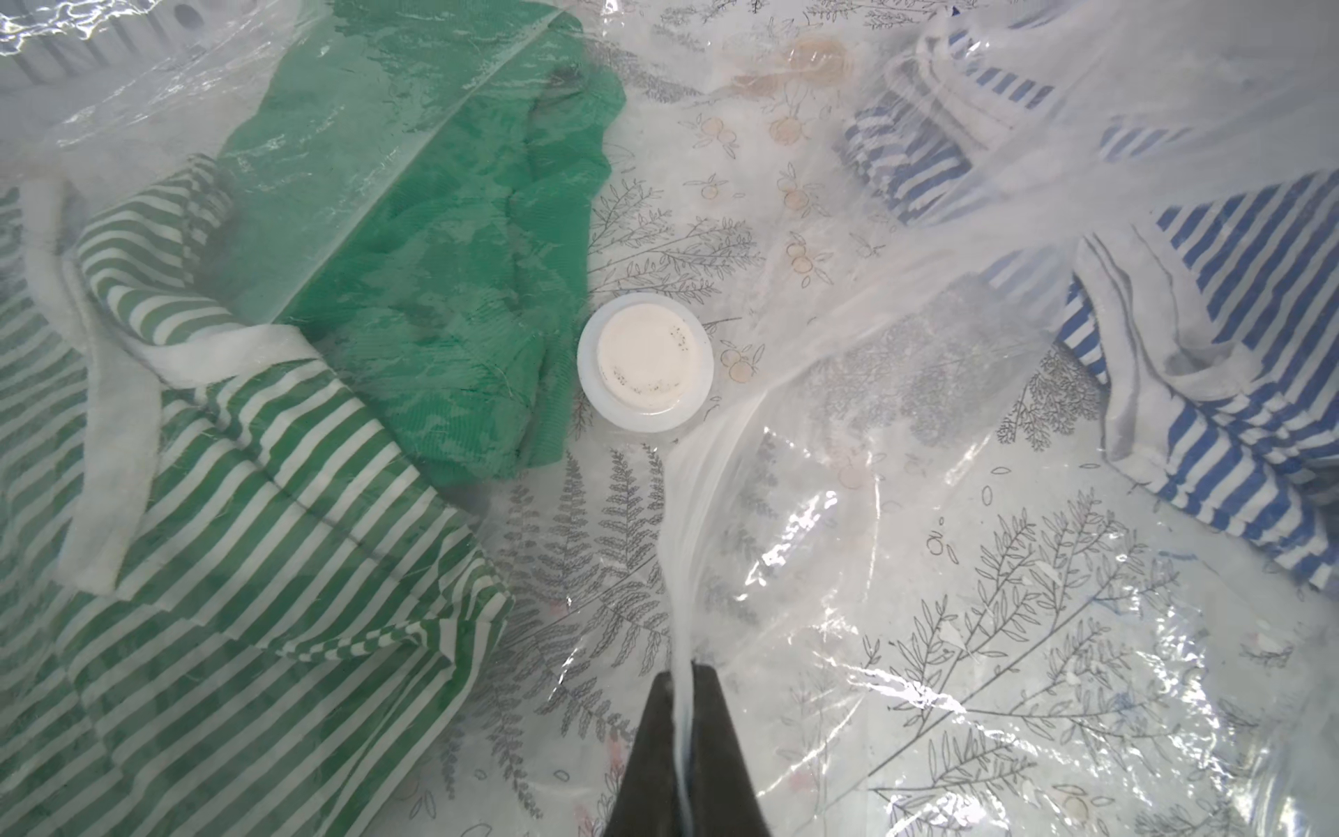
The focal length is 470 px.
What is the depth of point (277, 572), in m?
0.142
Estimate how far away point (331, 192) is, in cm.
20.1
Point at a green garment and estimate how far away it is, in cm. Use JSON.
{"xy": [415, 164], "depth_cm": 21.1}
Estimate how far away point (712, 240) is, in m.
0.216
